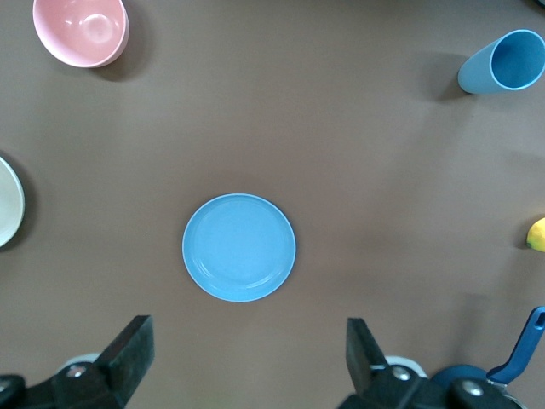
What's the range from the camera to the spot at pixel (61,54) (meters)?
0.50 meters

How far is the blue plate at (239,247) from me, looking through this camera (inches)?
24 inches

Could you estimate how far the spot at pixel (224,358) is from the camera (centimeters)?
64 centimeters

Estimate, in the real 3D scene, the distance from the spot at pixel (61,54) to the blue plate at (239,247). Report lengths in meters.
0.42 meters

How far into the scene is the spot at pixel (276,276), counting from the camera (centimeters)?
61 centimeters

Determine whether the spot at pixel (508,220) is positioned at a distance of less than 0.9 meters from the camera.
yes

